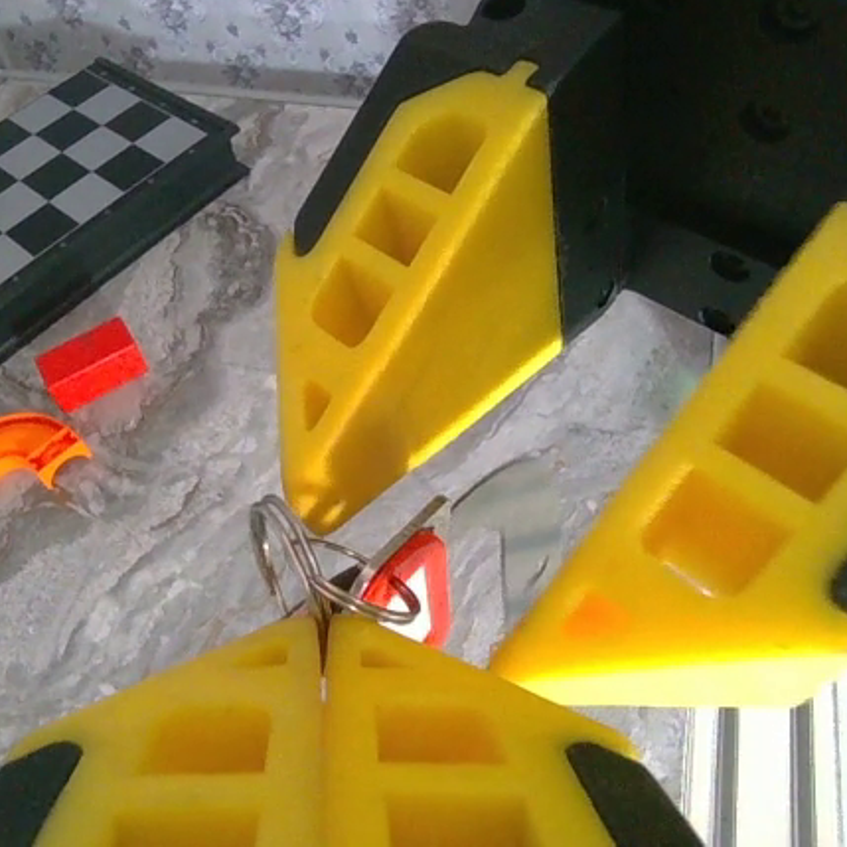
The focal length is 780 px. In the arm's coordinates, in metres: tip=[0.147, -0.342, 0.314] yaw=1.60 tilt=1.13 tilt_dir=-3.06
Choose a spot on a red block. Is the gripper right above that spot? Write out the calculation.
Red block: pixel (95, 362)
Spot straight below the gripper: below the picture
Gap right in the picture ≈ -0.170 m
Gap up in the picture ≈ 0.274 m
Picture right, in the arm's axes = (cos(yaw), sin(yaw)) = (cos(1.60), sin(1.60)) = (-0.029, 1.000)
Picture up, in the arm's axes = (-sin(yaw), cos(yaw)) = (-1.000, -0.029)
Move = gap right × picture right + gap up × picture up = -0.170 × (-0.029, 1.000) + 0.274 × (-1.000, -0.029) = (-0.269, -0.178) m
Target = tip + move = (0.147, -0.342) + (-0.269, -0.178) = (-0.122, -0.520) m
Distance to move = √((-0.269)² + (-0.178)²) = 0.323 m
Lined up (within 0.02 m)? 0.323 ≥ 0.02, so no
